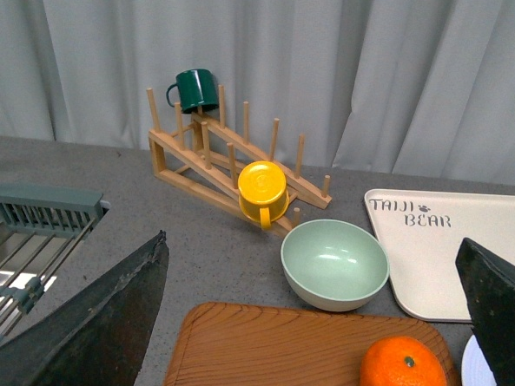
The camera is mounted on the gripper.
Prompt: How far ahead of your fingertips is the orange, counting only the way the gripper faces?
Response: about 10.6 cm

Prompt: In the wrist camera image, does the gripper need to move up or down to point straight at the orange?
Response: down

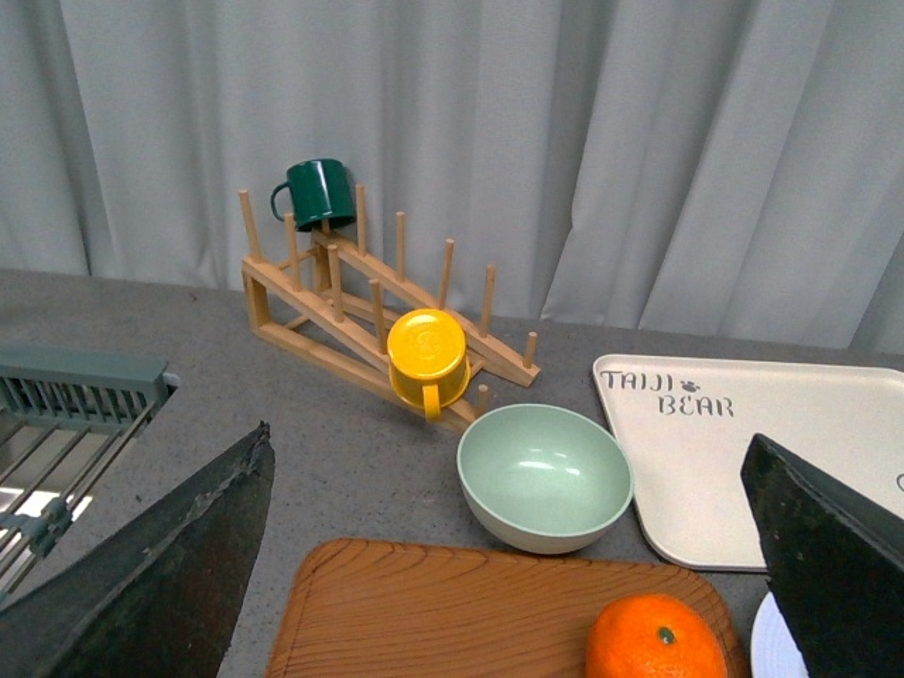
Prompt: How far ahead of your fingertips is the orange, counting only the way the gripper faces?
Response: about 10.6 cm

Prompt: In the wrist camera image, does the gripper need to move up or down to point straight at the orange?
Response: down

